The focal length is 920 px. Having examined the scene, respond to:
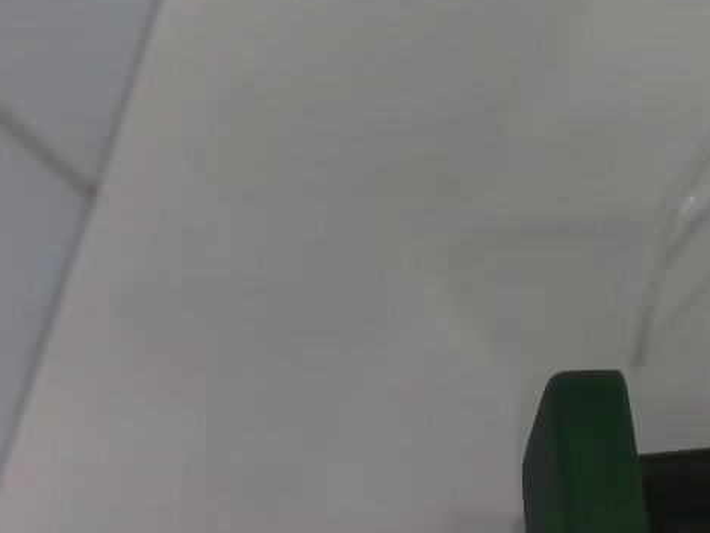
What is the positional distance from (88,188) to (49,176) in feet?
0.090

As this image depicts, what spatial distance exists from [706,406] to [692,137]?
0.333 feet

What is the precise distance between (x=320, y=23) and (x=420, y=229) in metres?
0.140

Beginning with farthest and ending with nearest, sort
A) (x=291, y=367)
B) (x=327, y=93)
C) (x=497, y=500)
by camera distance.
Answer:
1. (x=327, y=93)
2. (x=291, y=367)
3. (x=497, y=500)

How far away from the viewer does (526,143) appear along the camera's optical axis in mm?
359

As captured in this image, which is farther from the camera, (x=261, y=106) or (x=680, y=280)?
(x=261, y=106)

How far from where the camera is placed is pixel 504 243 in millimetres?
341

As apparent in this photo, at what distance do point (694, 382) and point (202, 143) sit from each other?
255 mm

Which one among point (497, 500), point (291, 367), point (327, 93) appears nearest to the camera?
point (497, 500)

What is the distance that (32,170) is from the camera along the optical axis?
40.3 centimetres

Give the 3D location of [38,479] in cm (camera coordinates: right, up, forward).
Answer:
(-12.8, -8.6, 38.4)

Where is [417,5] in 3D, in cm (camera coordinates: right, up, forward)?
(2.9, 12.0, 42.3)

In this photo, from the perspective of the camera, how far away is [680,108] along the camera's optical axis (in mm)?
335

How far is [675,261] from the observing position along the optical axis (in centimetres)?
30.8

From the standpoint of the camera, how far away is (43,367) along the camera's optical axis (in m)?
0.411

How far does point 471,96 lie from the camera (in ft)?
1.256

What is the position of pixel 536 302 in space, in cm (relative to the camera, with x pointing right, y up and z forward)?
(6.4, -1.3, 32.3)

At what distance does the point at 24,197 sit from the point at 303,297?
5.10 inches

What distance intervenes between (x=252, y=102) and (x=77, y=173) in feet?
0.284

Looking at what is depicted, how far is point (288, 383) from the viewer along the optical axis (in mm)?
354

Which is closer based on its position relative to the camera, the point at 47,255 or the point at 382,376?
the point at 382,376

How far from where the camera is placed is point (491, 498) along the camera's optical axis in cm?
29.7

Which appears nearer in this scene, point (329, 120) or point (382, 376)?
point (382, 376)
